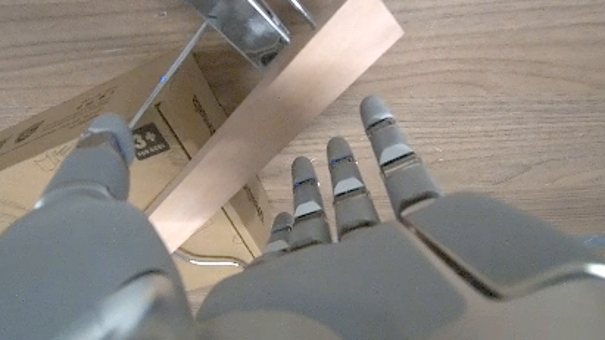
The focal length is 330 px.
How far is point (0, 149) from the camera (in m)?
0.215
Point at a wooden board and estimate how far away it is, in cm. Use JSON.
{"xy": [327, 56], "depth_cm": 13.7}
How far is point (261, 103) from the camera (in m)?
0.150
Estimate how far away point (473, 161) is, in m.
0.266
